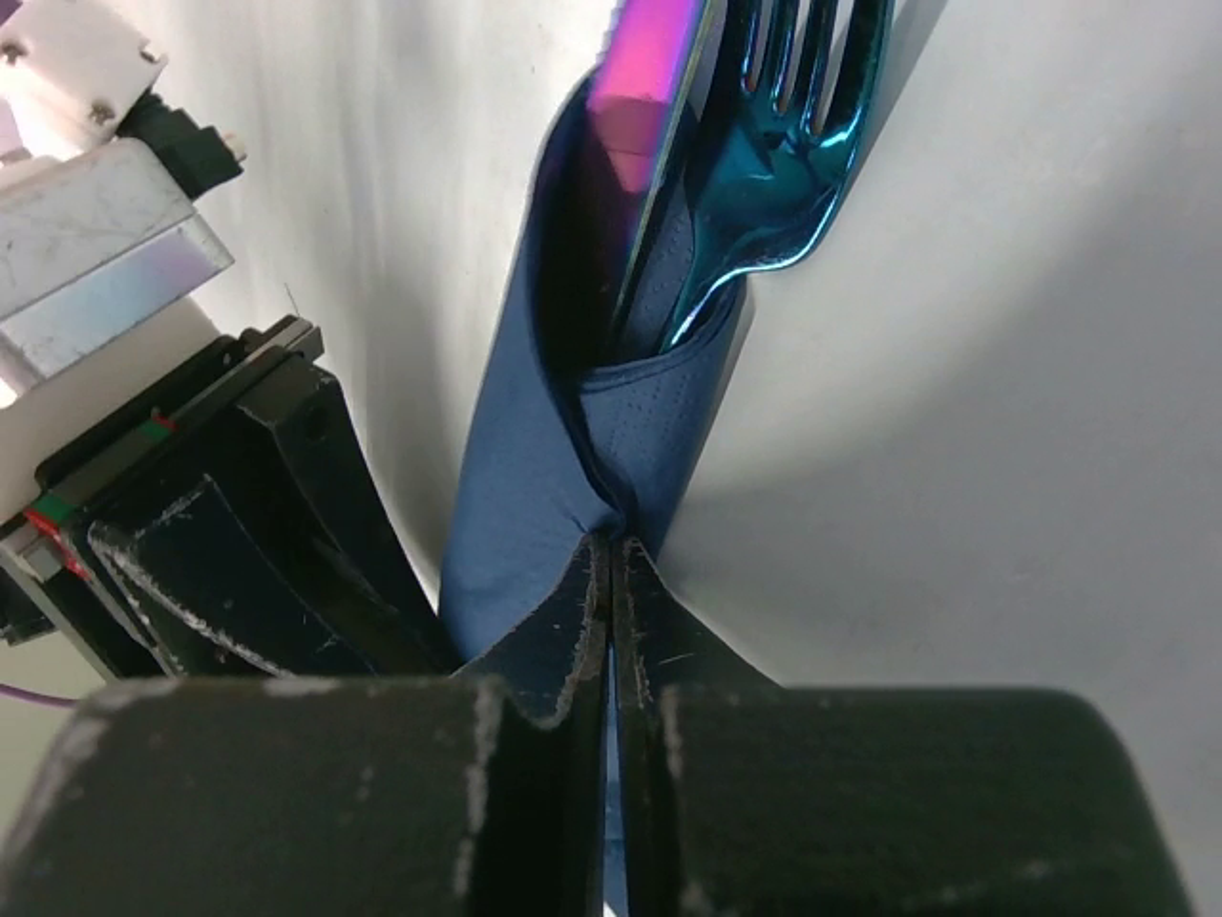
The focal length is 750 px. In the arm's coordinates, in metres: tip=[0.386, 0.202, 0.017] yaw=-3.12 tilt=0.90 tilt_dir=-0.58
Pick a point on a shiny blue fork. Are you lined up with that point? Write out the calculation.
Shiny blue fork: at (766, 172)
Where the gripper would land, going straight down: (637, 536)
Error right in the picture ≈ 0.033 m
Error up in the picture ≈ 0.071 m
Picture right, in the arm's axes = (cos(yaw), sin(yaw)) = (cos(-3.12), sin(-3.12)) = (-1.000, -0.022)
Picture up, in the arm's axes = (-sin(yaw), cos(yaw)) = (0.022, -1.000)
Move = error right * picture right + error up * picture up = 0.033 * (-1.000, -0.022) + 0.071 * (0.022, -1.000) = (-0.031, -0.072) m
New position = tip + move = (0.386, 0.202) + (-0.031, -0.072) = (0.355, 0.130) m
Distance to move = sqrt((-0.031)^2 + (-0.072)^2) = 0.078 m
Lined up (within 0.02 m)? 0.078 >= 0.02, so no
